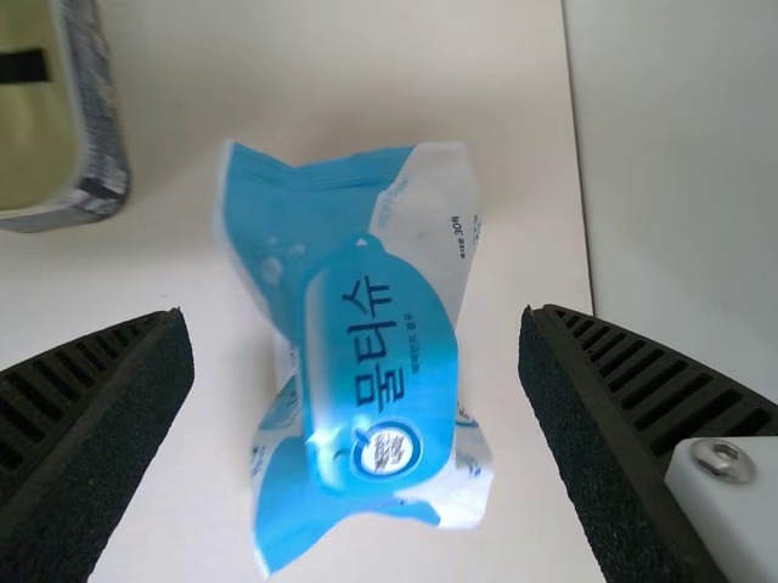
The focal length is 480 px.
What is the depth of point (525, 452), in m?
0.206
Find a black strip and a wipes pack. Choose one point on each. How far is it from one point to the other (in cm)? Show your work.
Black strip: at (26, 66), depth ≈ 12.8 cm
Wipes pack: at (353, 248), depth ≈ 13.3 cm
Gap in the image plane ≈ 10.1 cm
Depth gap = 13.3 - 12.8 = 0.5 cm
Distance = √(gap in the image plane² + depth gap²) = √(10.1² + 0.5²) = 10.1 cm
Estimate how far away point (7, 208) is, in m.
0.129
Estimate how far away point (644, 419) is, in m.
0.075
